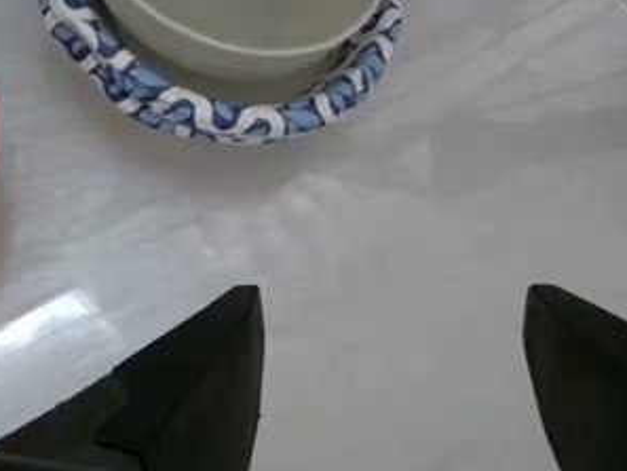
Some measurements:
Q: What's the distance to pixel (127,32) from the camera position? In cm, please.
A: approx. 32.6 cm
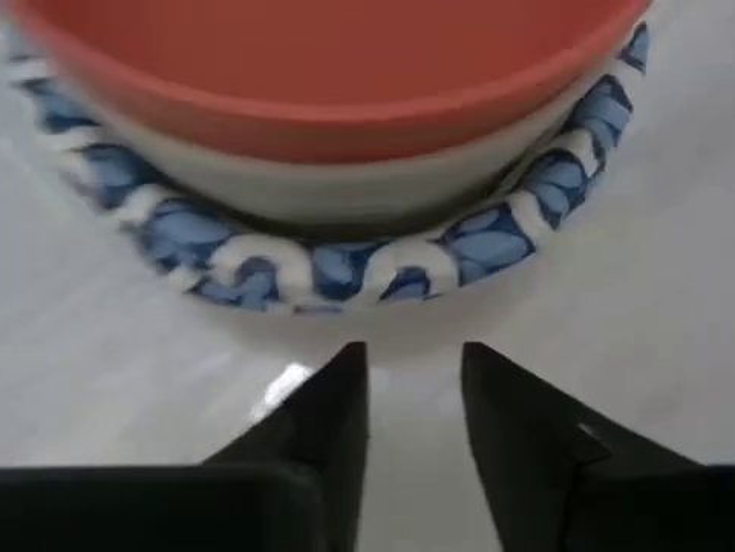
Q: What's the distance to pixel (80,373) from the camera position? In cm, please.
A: approx. 16.0 cm
